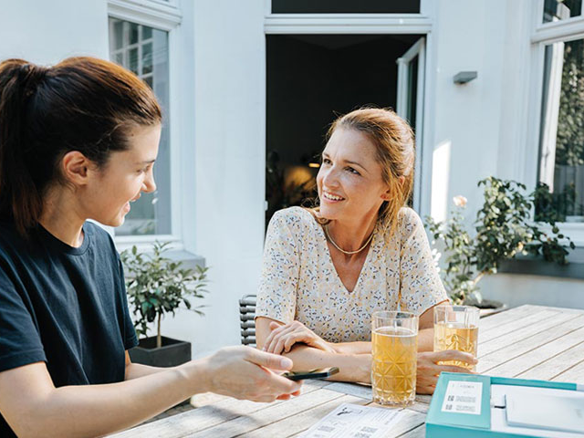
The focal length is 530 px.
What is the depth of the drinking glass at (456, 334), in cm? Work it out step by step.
Endpoints: (457, 305), (457, 366)
Actual size ≈ 13.1 cm
Size in pixels = 366 - 305 = 61 px
Depth = focal length × actual size / size in pixels = 530 × 13.1 / 61 = 113.8 cm
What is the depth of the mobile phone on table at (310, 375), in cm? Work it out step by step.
Endpoints: (284, 377), (339, 371)
Actual size ≈ 9.0 cm
Size in pixels = √((339 - 284)² + (377 - 371)²) = 55 px
Depth = focal length × actual size / size in pixels = 530 × 9.0 / 55 = 86.7 cm
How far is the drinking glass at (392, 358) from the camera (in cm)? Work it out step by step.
Endpoints: (395, 311), (391, 407)
Actual size ≈ 18.8 cm
Size in pixels = √((395 - 391)² + (407 - 311)²) = 96 px
Depth = focal length × actual size / size in pixels = 530 × 18.8 / 96 = 103.8 cm
